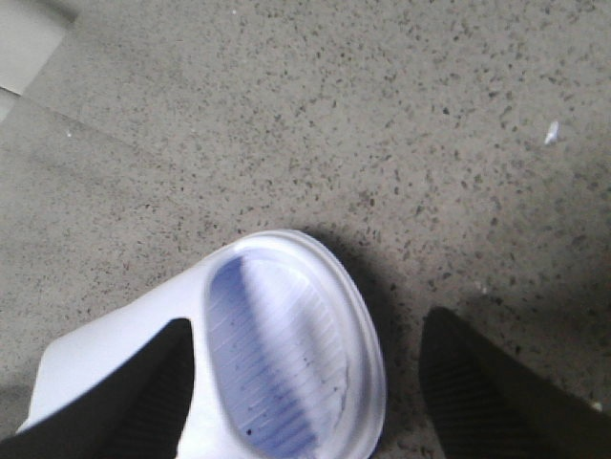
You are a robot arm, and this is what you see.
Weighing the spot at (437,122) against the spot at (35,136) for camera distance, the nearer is the spot at (437,122).
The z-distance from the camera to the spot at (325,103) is 21.2 cm.
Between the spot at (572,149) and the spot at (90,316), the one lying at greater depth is the spot at (90,316).
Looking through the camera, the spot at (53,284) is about 32.5 cm away.
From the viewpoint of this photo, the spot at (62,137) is 39.2 cm away.
